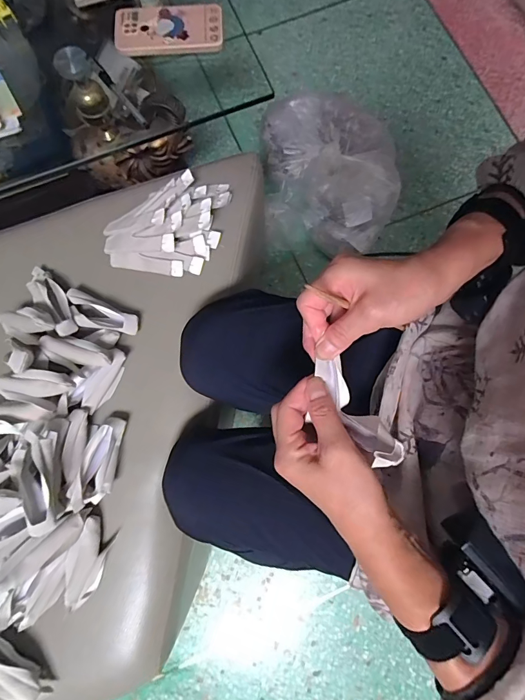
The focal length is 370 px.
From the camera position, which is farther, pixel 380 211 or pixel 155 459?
pixel 380 211

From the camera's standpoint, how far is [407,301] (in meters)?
0.264

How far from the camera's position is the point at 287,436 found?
28.3 cm

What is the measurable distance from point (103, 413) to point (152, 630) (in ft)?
0.915

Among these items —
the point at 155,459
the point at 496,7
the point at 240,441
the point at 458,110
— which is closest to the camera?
the point at 240,441

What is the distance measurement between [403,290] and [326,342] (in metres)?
0.070

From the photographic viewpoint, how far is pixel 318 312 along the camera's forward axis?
0.972 ft

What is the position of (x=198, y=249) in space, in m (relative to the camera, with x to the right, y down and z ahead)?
(-0.091, -0.144, 0.534)

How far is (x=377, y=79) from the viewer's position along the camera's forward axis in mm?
1096

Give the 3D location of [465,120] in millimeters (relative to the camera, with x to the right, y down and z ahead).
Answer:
(588, -664, 1064)

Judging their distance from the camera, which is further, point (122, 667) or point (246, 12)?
point (246, 12)

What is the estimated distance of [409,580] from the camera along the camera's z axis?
0.251 meters

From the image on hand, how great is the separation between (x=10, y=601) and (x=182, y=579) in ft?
0.641

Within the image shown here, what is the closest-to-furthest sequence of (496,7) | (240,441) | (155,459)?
1. (240,441)
2. (155,459)
3. (496,7)

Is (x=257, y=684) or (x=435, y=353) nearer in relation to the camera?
(x=435, y=353)

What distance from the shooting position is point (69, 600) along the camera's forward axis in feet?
1.447

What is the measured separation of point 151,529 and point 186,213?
1.382 ft

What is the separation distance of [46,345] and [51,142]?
75.7 centimetres

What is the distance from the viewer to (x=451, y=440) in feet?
1.136

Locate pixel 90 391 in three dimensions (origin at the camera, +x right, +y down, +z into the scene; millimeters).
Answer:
(-222, 54, 488)

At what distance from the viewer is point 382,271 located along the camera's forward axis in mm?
267

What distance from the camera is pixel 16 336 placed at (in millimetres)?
473

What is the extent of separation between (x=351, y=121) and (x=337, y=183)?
15.0 cm
